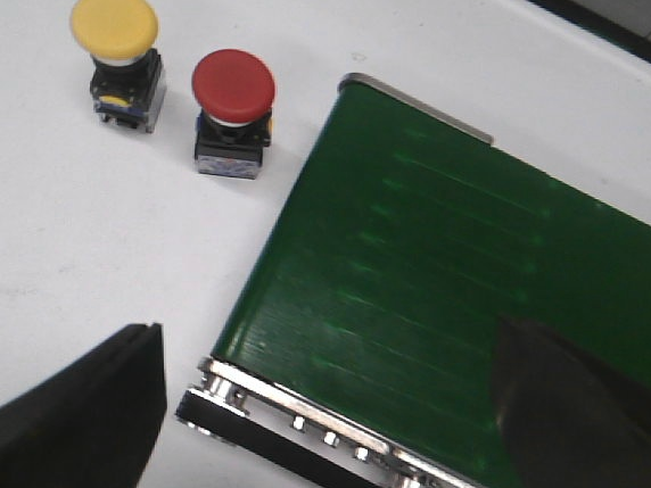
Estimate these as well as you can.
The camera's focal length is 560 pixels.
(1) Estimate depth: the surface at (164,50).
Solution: 34.3 cm
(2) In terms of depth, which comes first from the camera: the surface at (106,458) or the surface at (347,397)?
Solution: the surface at (106,458)
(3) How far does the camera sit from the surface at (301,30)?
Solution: 36.5 cm
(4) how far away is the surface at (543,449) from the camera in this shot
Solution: 9.7 cm
